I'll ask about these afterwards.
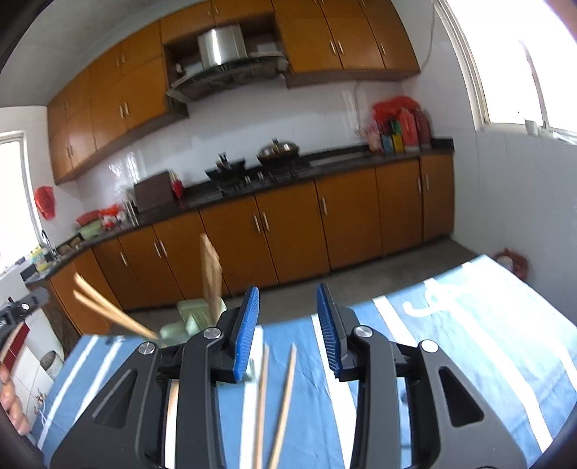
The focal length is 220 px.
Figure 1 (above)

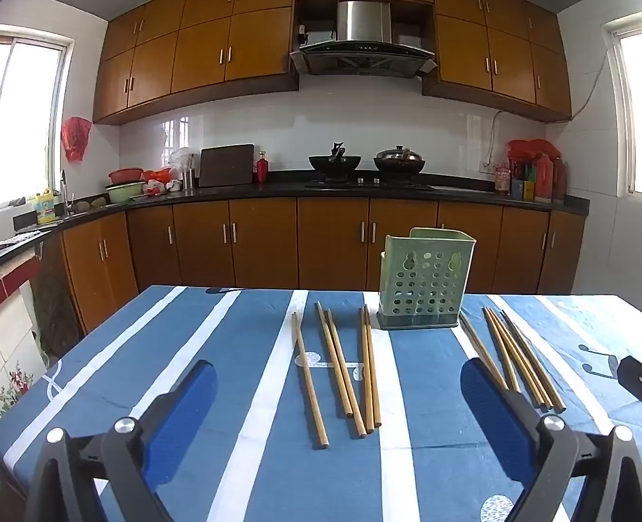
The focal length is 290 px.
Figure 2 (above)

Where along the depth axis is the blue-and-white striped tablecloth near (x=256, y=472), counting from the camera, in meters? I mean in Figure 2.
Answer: 0.2 m
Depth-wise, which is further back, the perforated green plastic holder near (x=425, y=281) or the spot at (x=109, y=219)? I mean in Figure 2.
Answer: the spot at (x=109, y=219)
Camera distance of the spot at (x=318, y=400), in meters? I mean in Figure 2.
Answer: 0.3 m
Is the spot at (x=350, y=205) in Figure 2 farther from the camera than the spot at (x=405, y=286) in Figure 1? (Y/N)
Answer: Y
